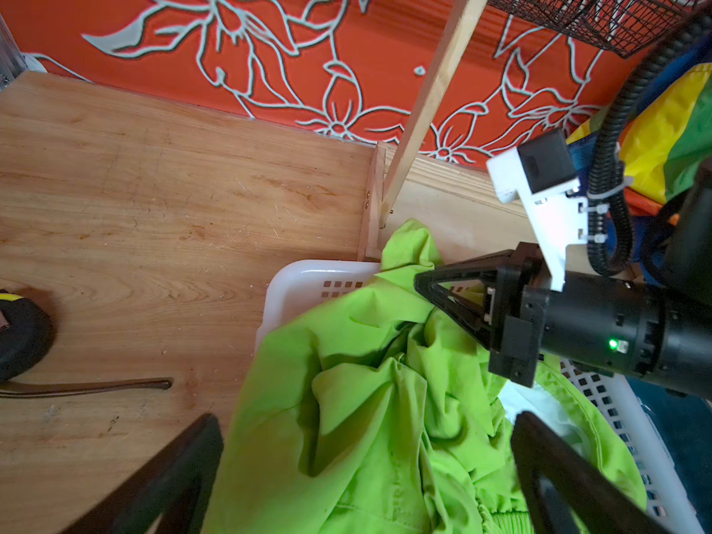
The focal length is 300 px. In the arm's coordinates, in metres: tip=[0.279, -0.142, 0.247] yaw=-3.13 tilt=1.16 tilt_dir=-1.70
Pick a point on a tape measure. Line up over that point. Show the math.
Tape measure: pixel (13, 343)
Spot straight below the gripper: (288, 480)
Error right in the picture ≈ -0.232 m
Error up in the picture ≈ 0.079 m
Picture right, in the arm's axes = (cos(yaw), sin(yaw)) = (cos(-3.13), sin(-3.13)) = (-1.000, -0.012)
Picture up, in the arm's axes = (-sin(yaw), cos(yaw)) = (0.012, -1.000)
Move = error right × picture right + error up × picture up = -0.232 × (-1.000, -0.012) + 0.079 × (0.012, -1.000) = (0.233, -0.076) m
Goal = tip + move = (0.279, -0.142) + (0.233, -0.076) = (0.512, -0.218) m
Length of the move = √(0.233² + (-0.076)²) = 0.245 m
Lined up already (within 0.02 m)? 0.245 ≥ 0.02, so no
